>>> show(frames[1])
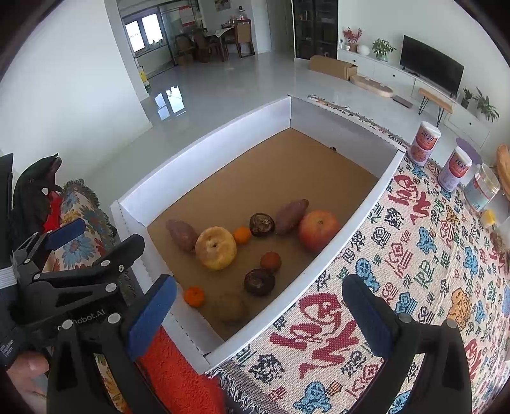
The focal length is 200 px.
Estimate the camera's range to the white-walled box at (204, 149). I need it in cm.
35.8 centimeters
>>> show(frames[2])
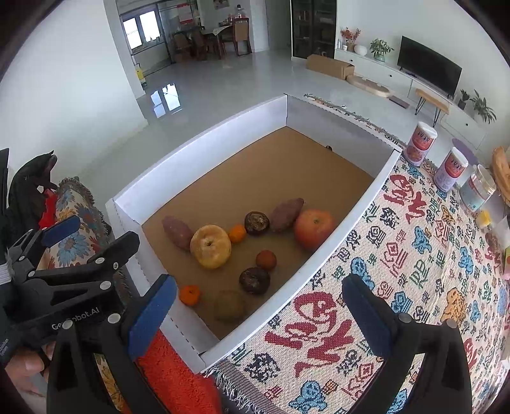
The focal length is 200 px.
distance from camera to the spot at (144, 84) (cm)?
242.5 centimeters
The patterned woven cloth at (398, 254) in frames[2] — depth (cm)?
29.2 centimeters
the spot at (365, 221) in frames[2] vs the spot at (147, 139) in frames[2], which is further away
the spot at (147, 139) in frames[2]
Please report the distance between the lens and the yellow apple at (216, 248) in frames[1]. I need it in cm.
27.7 centimeters
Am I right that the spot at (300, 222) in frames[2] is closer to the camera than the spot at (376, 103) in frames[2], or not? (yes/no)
yes
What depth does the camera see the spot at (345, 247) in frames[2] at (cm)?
31.2 centimeters
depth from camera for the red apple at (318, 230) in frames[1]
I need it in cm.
27.3 centimeters
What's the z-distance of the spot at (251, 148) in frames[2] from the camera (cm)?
44.8 centimeters
